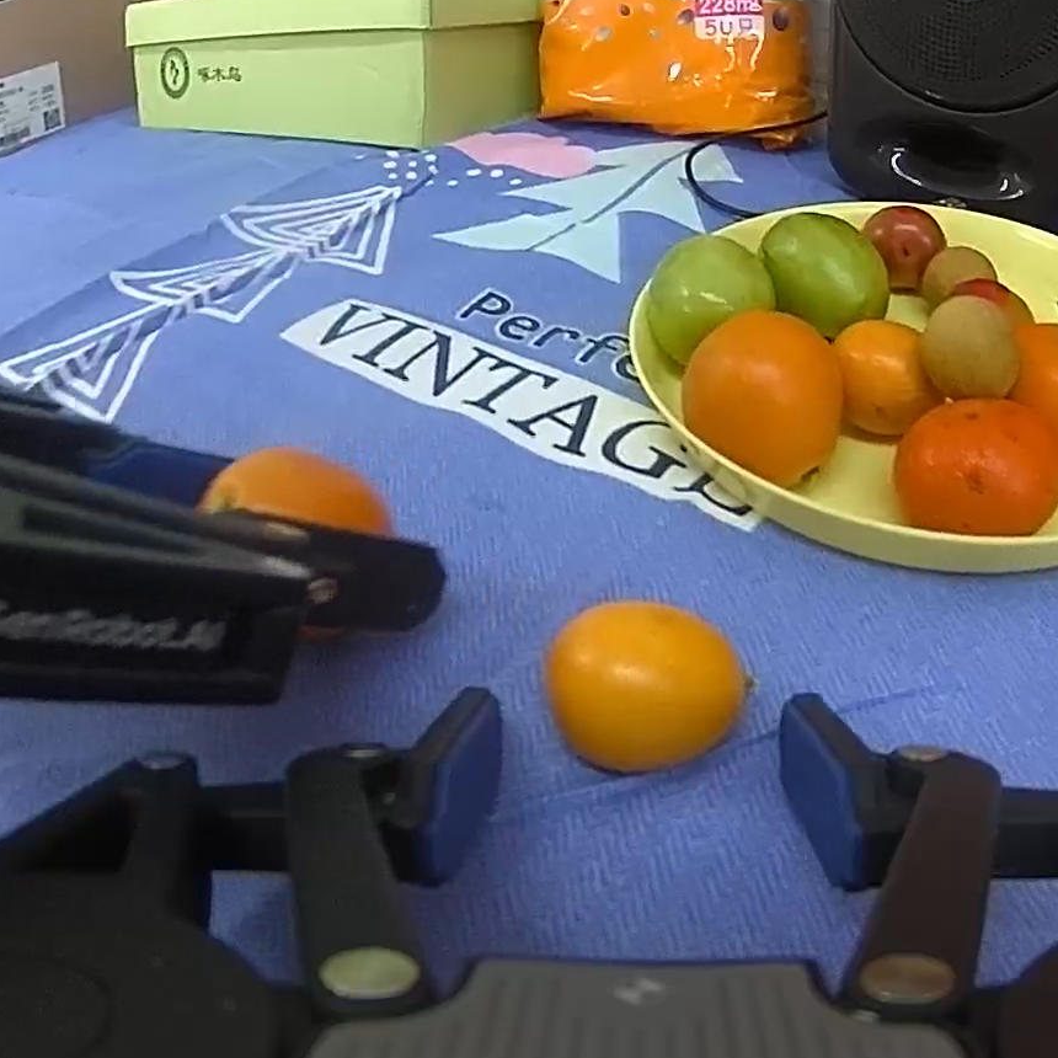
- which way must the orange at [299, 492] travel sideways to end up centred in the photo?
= right
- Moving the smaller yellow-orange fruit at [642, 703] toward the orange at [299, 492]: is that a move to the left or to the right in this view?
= left
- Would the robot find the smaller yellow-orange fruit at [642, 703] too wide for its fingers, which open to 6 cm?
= no
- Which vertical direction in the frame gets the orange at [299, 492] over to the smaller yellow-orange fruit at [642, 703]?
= down
